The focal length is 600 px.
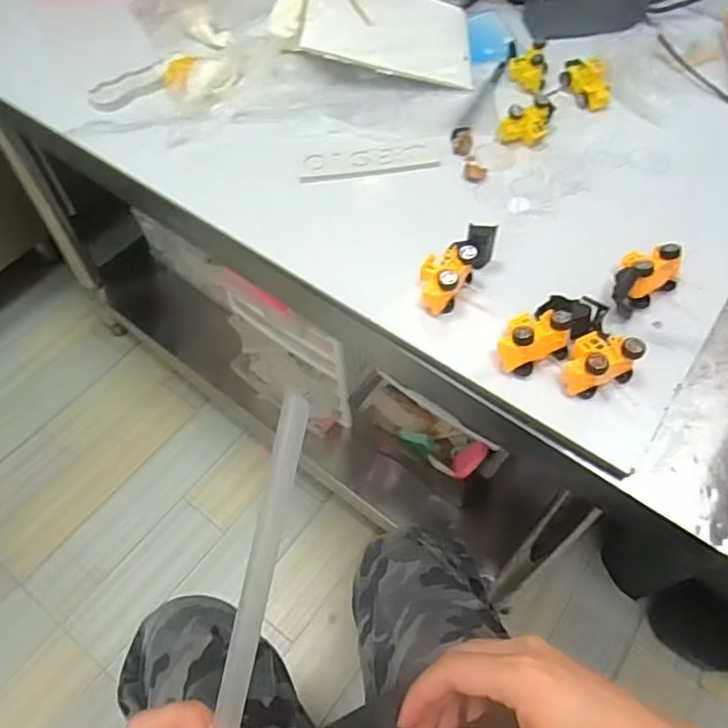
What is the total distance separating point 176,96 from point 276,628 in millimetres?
869

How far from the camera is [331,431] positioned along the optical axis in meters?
1.10

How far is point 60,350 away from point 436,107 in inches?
44.10

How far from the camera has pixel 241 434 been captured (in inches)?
49.14

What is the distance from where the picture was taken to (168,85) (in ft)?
1.97

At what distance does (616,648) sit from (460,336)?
2.873ft

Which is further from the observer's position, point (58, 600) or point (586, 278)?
point (58, 600)

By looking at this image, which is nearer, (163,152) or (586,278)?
(586,278)

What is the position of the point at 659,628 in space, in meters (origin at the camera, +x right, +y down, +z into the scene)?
(0.519, 0.464, 1.053)

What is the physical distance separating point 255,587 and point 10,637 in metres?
1.08

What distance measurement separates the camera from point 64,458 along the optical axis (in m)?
1.21

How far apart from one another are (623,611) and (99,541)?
3.212ft

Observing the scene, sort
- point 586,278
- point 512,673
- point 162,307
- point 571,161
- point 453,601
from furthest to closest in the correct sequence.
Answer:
1. point 162,307
2. point 453,601
3. point 571,161
4. point 586,278
5. point 512,673

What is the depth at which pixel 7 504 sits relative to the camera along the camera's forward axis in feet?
3.82

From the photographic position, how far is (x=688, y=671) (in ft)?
3.35

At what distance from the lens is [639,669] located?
1046mm

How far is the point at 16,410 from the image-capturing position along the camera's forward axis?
1.30 metres

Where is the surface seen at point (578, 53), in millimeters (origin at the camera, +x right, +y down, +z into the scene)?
(219, -316, 610)

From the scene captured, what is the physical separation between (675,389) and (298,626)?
0.84 meters

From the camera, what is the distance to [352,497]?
1.07 meters

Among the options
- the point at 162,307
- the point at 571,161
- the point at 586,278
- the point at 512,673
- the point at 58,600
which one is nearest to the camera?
the point at 512,673

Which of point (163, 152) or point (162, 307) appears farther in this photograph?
point (162, 307)

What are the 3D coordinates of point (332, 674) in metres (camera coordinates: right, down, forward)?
(-0.053, 0.523, 1.012)
